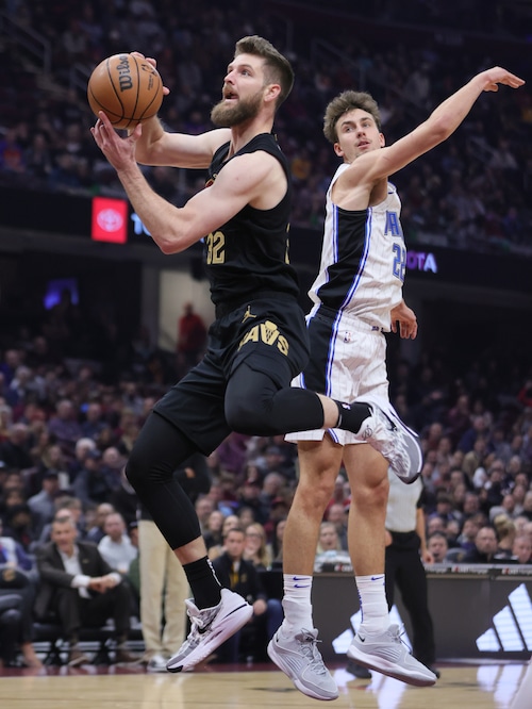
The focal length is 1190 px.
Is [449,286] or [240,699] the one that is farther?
[449,286]

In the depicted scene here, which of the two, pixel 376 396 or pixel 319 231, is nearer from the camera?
pixel 376 396

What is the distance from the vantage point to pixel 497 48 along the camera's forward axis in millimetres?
27109

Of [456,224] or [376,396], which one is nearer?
[376,396]

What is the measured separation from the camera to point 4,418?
14.4m

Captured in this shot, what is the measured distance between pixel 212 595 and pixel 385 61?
22.2 metres

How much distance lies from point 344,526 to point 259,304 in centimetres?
746

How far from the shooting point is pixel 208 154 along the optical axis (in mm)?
5766

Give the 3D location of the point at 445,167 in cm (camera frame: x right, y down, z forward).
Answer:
(361, -376, 2405)

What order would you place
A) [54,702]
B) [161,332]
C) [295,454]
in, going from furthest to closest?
[161,332] → [295,454] → [54,702]

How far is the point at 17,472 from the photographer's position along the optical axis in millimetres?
12297

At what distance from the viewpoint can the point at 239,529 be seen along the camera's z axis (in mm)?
10422

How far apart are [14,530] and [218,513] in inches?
77.8

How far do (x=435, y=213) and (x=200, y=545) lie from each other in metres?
17.7

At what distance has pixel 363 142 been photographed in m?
6.33

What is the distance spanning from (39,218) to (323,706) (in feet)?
39.2

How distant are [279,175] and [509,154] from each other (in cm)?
2060

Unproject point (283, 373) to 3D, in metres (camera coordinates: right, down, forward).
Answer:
(0.08, 0.08, 5.14)

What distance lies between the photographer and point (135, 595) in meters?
10.9

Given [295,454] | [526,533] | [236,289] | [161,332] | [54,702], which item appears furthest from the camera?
[161,332]

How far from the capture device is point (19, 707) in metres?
6.24

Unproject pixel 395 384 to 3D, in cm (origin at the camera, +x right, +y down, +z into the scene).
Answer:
(231, 54, 2131)

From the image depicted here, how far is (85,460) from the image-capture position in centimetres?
1384
